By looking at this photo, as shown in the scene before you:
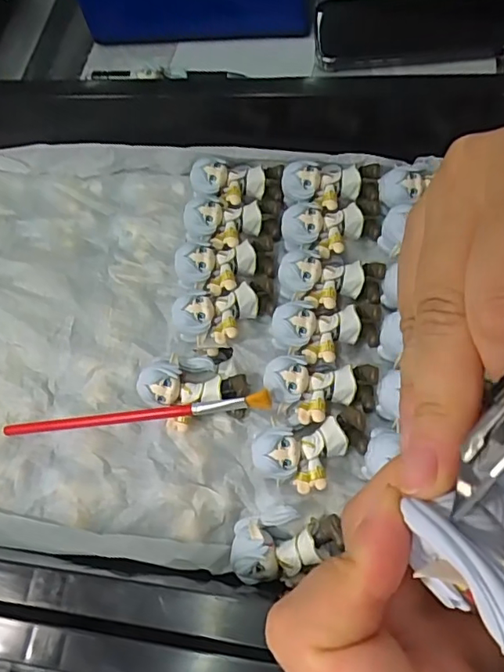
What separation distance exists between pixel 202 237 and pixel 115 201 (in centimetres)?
8.5

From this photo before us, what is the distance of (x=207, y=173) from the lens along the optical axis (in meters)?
0.35

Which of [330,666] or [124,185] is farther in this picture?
[124,185]

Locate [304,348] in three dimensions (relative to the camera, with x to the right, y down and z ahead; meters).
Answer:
(0.031, 0.007, 0.307)

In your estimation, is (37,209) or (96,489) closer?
(96,489)

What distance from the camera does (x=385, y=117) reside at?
1.141 feet

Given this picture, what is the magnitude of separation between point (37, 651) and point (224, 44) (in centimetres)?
46.9

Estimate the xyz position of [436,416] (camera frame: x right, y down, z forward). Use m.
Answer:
(0.041, 0.018, 0.117)

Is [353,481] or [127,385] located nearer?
[353,481]

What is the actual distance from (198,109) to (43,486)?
0.26m

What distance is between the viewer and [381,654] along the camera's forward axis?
4.03 inches

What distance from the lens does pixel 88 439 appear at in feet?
1.02

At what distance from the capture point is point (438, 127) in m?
0.35

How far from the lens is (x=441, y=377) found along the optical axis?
118mm

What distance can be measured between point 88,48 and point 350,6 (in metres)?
0.24

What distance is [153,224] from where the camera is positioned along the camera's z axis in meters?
0.36

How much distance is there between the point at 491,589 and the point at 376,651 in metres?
0.03

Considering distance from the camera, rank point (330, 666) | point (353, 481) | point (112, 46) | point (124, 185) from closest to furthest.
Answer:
point (330, 666)
point (353, 481)
point (124, 185)
point (112, 46)

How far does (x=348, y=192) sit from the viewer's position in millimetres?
344

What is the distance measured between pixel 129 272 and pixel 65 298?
1.78 inches

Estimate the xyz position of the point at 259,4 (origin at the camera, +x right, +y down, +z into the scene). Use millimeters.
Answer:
(6, -278, 435)

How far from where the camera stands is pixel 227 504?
29.0cm

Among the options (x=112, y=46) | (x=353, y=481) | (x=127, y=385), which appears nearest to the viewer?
(x=353, y=481)
